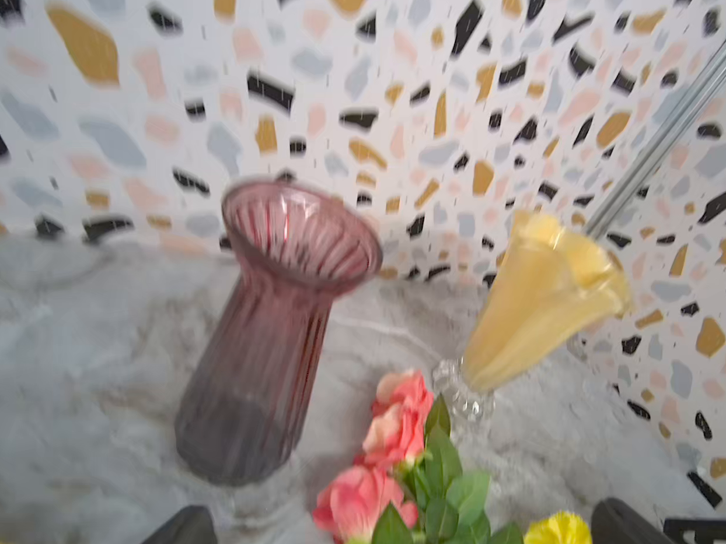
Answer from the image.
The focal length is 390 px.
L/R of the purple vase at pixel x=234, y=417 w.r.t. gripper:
left
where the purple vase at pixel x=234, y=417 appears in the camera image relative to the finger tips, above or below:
above
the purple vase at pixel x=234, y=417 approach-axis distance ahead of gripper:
6 inches
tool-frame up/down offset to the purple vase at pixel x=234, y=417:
4 inches down
